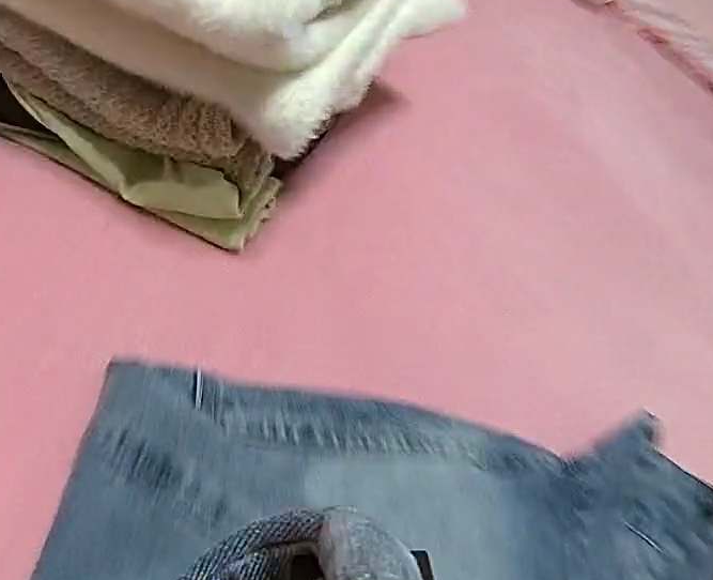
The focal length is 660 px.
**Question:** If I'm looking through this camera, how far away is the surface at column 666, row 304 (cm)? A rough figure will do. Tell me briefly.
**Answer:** Maybe 54 cm.

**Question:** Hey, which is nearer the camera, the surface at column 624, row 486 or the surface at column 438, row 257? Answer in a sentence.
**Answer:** That would be the surface at column 624, row 486.

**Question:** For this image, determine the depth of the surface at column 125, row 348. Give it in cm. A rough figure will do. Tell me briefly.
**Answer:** 27 cm.

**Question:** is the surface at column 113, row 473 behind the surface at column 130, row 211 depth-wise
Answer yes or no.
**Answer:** no

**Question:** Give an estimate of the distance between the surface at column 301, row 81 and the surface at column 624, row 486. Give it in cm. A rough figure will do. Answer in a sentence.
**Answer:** I'd say 27 cm.

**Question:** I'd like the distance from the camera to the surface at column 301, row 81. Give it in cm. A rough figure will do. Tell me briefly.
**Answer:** 28 cm or so.

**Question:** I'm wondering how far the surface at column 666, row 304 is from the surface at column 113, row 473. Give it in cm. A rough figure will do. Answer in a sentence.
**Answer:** The distance is about 49 cm.

